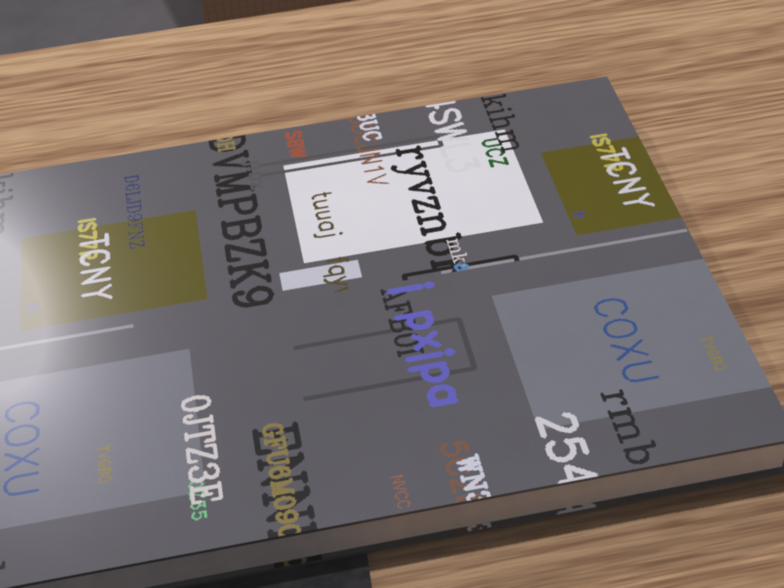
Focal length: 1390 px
In the comparison between point [56, 483] and point [710, 205], the closer to the camera is point [56, 483].
From the lens, point [114, 221] is about 41 centimeters away.
From the viewpoint of this photo, point [331, 265] is 39 centimeters away.
